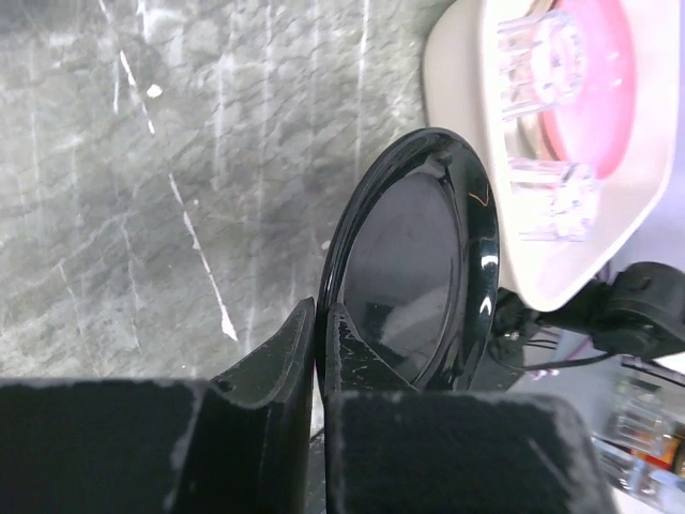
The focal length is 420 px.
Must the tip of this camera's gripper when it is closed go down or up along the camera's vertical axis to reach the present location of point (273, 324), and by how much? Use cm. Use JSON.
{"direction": "down", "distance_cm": 2.6}

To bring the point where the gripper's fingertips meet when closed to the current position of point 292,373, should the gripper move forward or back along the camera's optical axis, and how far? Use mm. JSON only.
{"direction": "back", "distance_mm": 66}

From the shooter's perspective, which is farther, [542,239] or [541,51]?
[542,239]

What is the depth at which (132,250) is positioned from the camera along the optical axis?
22.2 cm

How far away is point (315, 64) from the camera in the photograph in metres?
0.273

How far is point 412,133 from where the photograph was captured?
0.524 feet

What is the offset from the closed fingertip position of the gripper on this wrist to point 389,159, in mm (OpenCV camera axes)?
(23, -54, 4)

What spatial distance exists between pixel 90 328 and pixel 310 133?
0.174 m

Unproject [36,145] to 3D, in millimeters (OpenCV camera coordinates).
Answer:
(-140, -53, 191)

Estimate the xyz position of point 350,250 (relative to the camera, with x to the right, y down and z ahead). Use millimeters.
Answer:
(3, -3, 146)

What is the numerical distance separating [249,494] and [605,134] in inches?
22.23

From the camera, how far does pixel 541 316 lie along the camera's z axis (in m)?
0.482

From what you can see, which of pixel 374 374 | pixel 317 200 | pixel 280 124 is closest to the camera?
pixel 374 374

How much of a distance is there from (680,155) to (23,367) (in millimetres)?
752

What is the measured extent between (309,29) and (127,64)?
0.116 m

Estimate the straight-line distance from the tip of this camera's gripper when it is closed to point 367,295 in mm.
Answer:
28

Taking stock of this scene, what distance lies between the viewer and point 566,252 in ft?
1.350

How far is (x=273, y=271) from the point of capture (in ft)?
0.906

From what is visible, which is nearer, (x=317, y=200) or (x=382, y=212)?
(x=382, y=212)

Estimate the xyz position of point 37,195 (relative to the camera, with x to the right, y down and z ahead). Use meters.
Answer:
(-0.142, -0.030, 0.194)

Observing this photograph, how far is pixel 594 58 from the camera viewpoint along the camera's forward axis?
46.8 cm

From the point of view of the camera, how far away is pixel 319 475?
6.1 cm

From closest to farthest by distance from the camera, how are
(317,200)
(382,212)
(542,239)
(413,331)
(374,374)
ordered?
(374,374) < (382,212) < (413,331) < (317,200) < (542,239)

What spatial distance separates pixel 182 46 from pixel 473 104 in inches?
7.28

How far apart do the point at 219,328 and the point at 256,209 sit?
7.7cm

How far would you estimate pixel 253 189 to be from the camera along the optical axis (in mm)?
259
